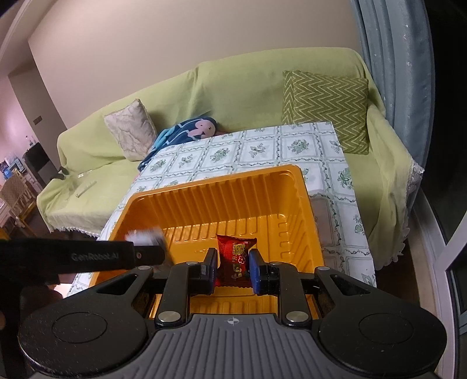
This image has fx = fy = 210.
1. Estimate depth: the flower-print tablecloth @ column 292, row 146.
0.439 m.
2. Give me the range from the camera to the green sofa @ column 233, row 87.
1.057 m.
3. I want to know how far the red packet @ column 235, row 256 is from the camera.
0.136 m.
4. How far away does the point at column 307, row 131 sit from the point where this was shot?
0.464 m.
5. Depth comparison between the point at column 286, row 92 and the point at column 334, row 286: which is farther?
The point at column 286, row 92.
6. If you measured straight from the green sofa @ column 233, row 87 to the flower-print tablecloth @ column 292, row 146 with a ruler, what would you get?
0.799 m.
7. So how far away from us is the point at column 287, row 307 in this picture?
0.062 m.
